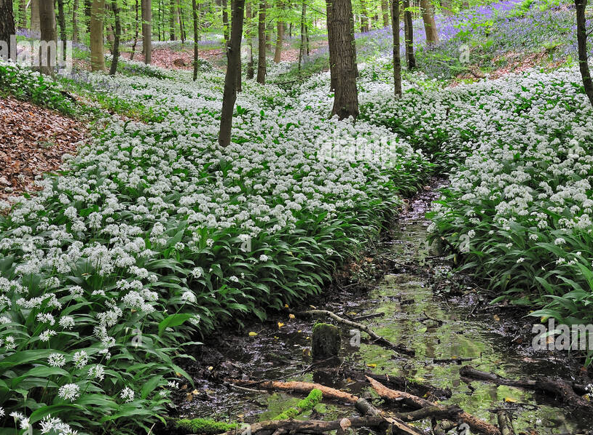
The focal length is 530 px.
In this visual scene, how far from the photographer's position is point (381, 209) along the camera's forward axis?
9529 millimetres

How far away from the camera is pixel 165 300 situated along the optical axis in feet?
17.1

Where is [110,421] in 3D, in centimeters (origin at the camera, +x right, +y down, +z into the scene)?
(-123, 136, 383)

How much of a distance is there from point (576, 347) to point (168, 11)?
44.3 meters

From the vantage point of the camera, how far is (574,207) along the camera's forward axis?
607 cm

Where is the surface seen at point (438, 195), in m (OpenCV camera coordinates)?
(3.03, -0.47, 10.99)

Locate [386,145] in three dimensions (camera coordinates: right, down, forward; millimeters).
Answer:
(2163, -1739, 12466)

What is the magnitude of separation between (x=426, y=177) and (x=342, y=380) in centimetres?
837

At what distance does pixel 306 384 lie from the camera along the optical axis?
4637mm

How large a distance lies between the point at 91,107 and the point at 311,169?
6.10 metres

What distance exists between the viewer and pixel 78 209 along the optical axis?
6.96m

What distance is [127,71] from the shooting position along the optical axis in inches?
890

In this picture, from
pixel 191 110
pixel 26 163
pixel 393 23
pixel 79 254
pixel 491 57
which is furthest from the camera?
pixel 491 57

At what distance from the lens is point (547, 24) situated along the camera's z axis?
17582 mm

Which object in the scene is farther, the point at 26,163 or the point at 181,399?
the point at 26,163

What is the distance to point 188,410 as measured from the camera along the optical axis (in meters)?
4.40

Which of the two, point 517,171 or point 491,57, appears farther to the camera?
point 491,57

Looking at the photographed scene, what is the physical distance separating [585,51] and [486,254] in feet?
20.1

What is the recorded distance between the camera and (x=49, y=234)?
6.11m

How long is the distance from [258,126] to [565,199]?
7492mm

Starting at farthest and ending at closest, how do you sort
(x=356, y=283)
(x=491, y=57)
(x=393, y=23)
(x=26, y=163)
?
(x=491, y=57)
(x=393, y=23)
(x=26, y=163)
(x=356, y=283)

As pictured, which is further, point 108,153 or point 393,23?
point 393,23

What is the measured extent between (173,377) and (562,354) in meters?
3.55
